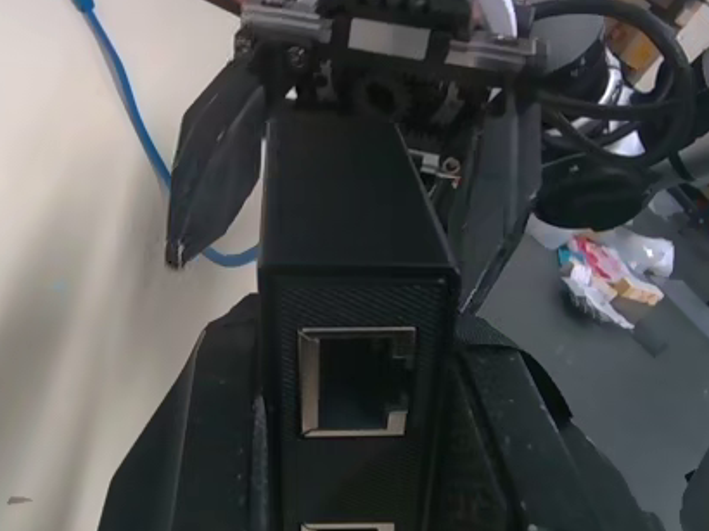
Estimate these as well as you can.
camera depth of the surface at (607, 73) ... 29.7 cm.
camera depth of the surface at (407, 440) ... 7.7 cm.
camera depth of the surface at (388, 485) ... 8.0 cm.
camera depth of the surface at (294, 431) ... 7.5 cm.
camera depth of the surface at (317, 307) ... 7.1 cm.
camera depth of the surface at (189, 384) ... 7.5 cm.
